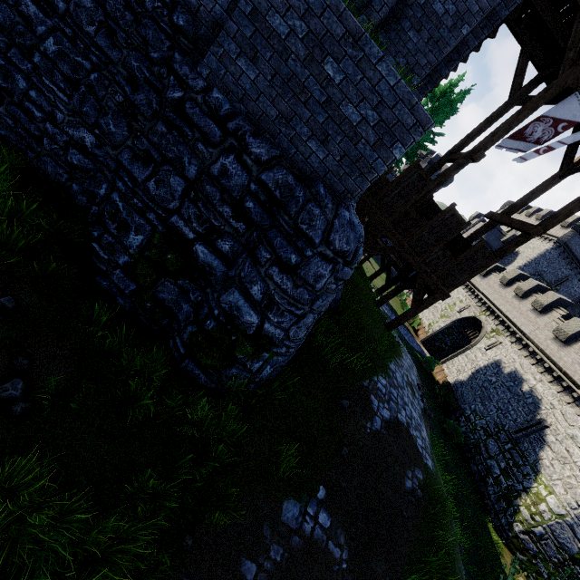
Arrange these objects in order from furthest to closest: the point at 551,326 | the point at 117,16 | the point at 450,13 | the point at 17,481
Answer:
1. the point at 551,326
2. the point at 450,13
3. the point at 117,16
4. the point at 17,481

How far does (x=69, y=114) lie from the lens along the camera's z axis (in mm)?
5293

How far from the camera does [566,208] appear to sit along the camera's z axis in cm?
1030

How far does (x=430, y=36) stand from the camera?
25.6 ft

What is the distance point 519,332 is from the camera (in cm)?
2478

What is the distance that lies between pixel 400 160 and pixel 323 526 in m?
32.7

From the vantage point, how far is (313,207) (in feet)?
17.0

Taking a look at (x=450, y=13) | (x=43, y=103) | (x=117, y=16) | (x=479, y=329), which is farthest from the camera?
(x=479, y=329)

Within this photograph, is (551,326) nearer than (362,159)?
No

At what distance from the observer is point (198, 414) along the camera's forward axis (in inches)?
214

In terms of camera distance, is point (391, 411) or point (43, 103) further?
point (391, 411)

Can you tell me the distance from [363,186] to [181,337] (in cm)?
462

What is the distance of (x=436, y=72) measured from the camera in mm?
9438

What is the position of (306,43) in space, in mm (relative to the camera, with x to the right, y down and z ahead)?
(265, -3899, 4578)

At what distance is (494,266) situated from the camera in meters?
33.1

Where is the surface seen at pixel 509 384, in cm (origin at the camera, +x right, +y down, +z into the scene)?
(1698, 732, 2241)

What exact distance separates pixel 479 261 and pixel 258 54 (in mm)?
10869

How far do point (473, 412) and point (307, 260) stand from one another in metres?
24.8

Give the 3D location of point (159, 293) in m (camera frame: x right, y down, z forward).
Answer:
(-2.66, 0.06, 5.94)

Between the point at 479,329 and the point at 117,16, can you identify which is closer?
the point at 117,16

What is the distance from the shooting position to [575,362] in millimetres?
19641

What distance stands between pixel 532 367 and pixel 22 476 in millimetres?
28832

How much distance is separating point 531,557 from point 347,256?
70.6 ft
